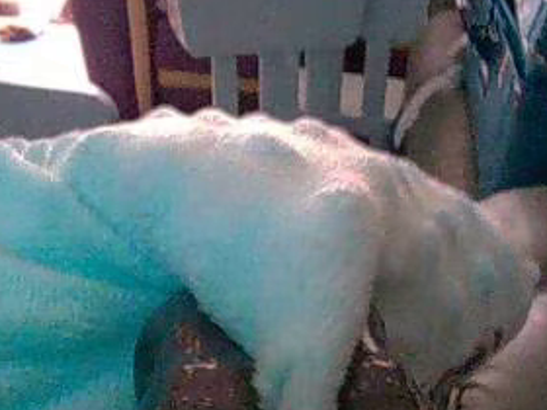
I'd like the distance from the camera to the surface at (254, 250).
(A) 0.7 inches
(B) 1.5 inches
(C) 7.0 inches
(D) 3.3 inches
-> (D)
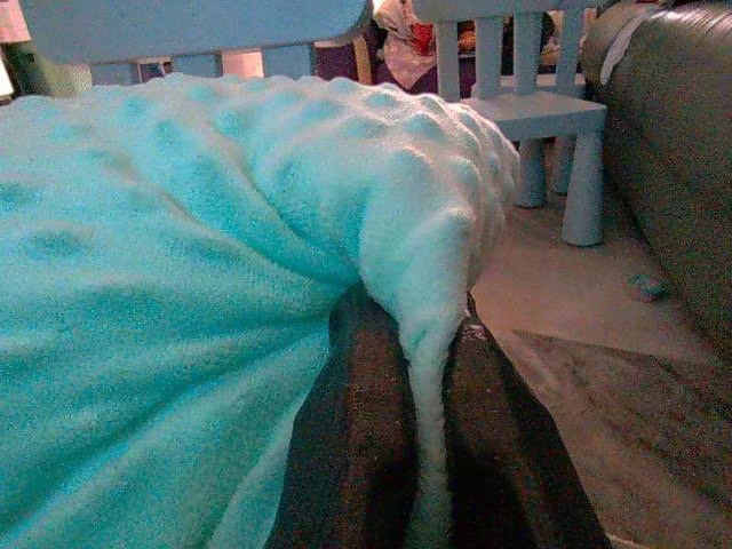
I'd like the distance from the camera to the surface at (311, 406).
(A) 2.7 inches
(B) 1.4 inches
-> (A)
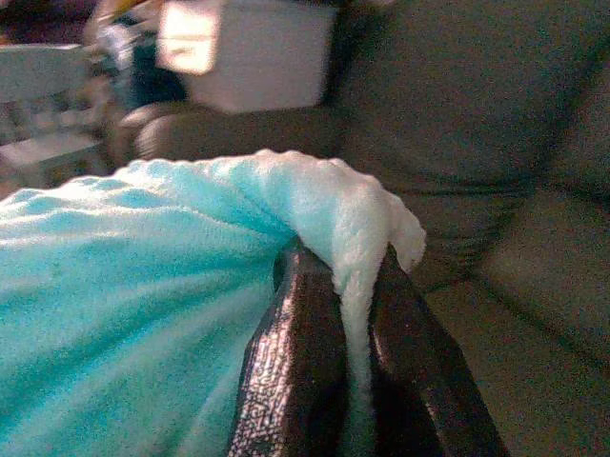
I'd like the distance from the camera to the surface at (219, 228).
(A) 7.1 inches
(B) 4.2 inches
-> (B)
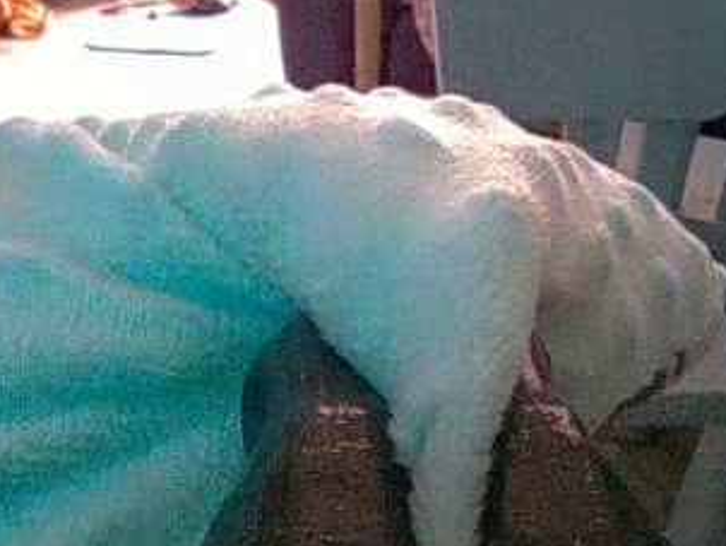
I'd like the distance from the camera to the surface at (498, 530).
(A) 1.1 inches
(B) 1.7 inches
(C) 2.5 inches
-> (C)
